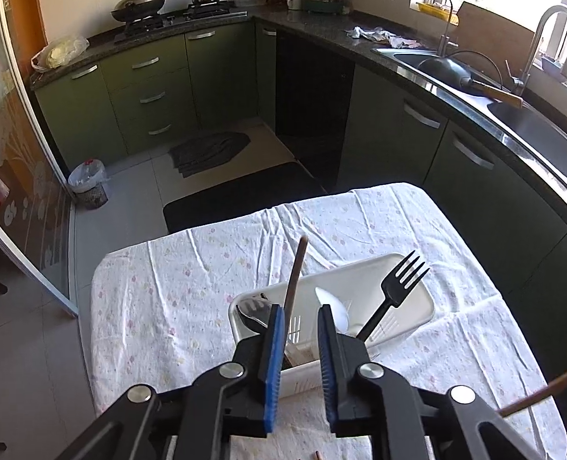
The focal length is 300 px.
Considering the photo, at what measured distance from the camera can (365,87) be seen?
2.840 feet

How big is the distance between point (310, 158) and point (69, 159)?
141.4 cm

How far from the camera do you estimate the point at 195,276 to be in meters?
0.394

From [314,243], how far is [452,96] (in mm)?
586

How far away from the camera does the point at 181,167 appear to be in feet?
5.492

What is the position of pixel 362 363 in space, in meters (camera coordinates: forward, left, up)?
(0.081, -0.024, -0.041)

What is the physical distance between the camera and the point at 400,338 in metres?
0.198

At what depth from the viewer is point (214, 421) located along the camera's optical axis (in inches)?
2.22

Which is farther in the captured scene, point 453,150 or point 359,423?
point 453,150

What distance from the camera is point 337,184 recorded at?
1.301 metres

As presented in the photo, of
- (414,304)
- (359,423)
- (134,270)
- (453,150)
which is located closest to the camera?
(359,423)

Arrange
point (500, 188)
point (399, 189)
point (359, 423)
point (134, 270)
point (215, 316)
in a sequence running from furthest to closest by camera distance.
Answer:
point (500, 188)
point (399, 189)
point (134, 270)
point (215, 316)
point (359, 423)

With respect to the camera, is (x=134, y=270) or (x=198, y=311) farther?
(x=134, y=270)

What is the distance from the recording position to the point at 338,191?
131.3 centimetres

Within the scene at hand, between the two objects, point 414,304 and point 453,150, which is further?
point 453,150

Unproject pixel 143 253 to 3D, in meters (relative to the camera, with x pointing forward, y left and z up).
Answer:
(0.418, 0.214, -0.034)

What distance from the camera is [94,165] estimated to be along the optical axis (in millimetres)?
1431

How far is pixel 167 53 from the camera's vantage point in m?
1.287

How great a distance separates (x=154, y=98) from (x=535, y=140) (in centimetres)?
179.6

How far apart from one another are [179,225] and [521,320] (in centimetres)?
142.0

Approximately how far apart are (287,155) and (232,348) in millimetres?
1499

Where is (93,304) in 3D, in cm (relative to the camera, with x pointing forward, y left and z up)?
(35.9, 27.9, -10.5)

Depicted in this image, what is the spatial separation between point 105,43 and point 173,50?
1.426 feet
